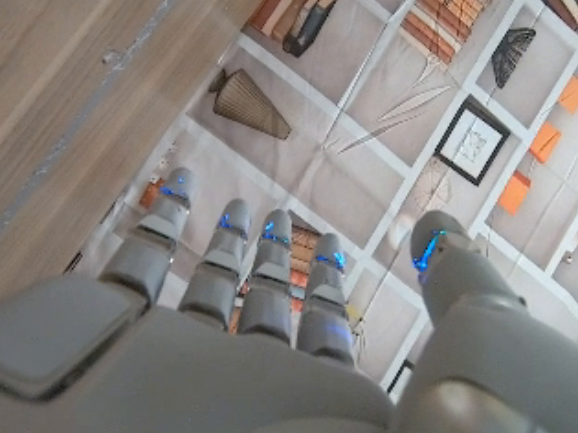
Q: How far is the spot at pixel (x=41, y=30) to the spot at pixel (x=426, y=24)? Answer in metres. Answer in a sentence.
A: The Euclidean distance from the spot at pixel (x=41, y=30) to the spot at pixel (x=426, y=24) measures 0.615 metres.
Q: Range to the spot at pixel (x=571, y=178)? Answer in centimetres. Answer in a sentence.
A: The distance between the lens and the spot at pixel (x=571, y=178) is 72.9 centimetres.
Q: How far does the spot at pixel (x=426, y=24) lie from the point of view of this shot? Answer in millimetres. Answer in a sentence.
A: In this image, the depth of the spot at pixel (x=426, y=24) is roughly 691 millimetres.
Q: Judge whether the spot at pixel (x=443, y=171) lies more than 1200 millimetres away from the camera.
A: no
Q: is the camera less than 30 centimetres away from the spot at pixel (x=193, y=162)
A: no
